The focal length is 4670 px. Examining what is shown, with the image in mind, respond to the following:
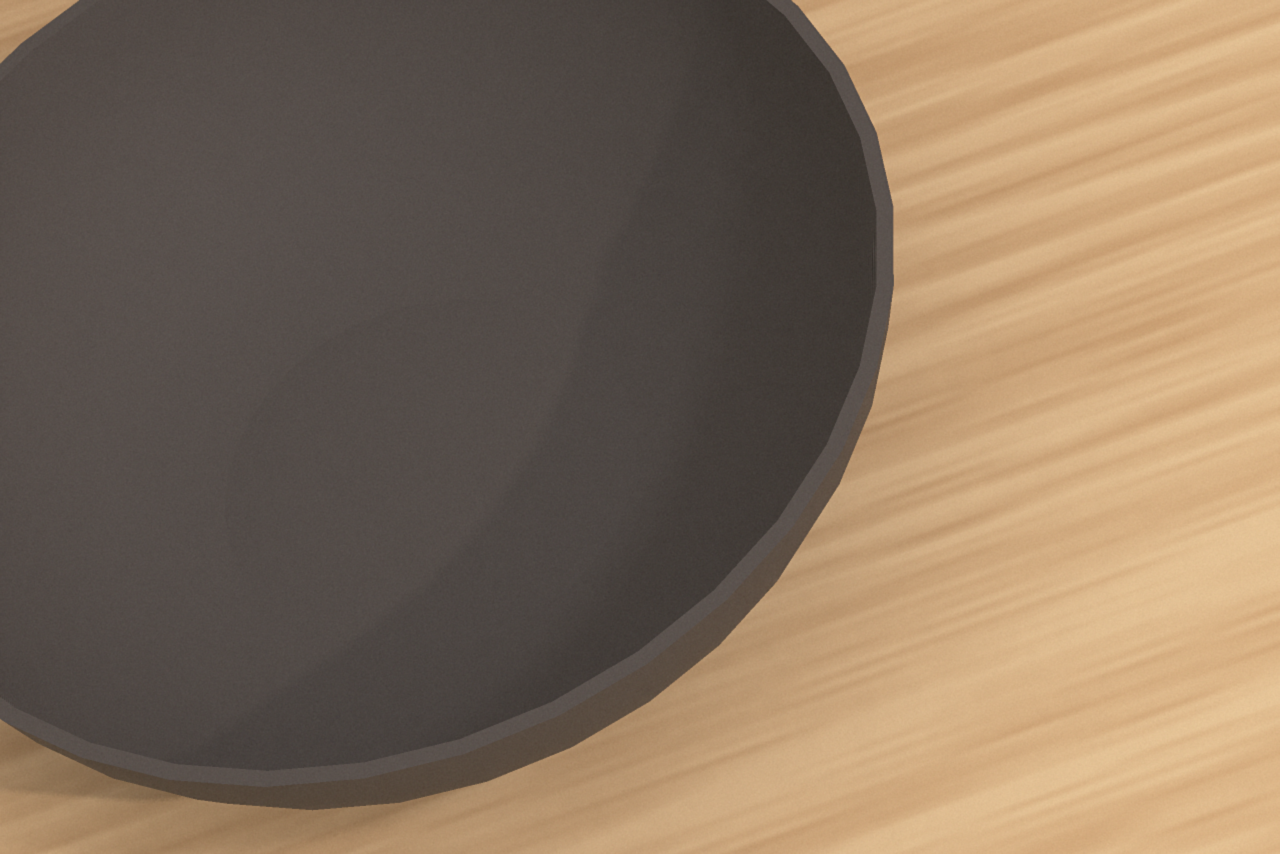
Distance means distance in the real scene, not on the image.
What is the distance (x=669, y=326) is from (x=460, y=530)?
0.055m

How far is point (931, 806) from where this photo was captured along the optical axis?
2.614ft

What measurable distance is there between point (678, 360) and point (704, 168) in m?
0.036

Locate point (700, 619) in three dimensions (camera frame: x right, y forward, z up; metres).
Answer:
(0.010, 0.759, -0.031)

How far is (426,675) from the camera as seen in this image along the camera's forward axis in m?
0.828

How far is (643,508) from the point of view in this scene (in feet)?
2.751

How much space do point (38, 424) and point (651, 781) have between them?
0.137 metres

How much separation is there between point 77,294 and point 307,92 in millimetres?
58

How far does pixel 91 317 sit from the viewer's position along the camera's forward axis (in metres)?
0.872

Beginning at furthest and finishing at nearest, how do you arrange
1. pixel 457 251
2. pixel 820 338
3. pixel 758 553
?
1. pixel 457 251
2. pixel 820 338
3. pixel 758 553

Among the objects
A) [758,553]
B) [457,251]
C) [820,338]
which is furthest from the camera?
[457,251]

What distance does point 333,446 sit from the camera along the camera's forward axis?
0.862 metres

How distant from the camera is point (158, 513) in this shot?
86.0 centimetres

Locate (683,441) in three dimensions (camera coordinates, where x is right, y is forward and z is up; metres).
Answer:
(0.008, 0.844, -0.003)

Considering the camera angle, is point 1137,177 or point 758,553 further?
point 1137,177

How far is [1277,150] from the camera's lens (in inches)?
33.78

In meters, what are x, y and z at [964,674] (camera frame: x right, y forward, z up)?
(0.056, 0.810, -0.043)

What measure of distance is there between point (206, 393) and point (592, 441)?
0.077 m

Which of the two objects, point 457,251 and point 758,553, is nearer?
point 758,553

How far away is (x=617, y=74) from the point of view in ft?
2.841

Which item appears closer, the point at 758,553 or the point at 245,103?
the point at 758,553

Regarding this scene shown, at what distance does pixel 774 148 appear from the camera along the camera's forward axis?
84.3 centimetres

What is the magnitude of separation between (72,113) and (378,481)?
91mm
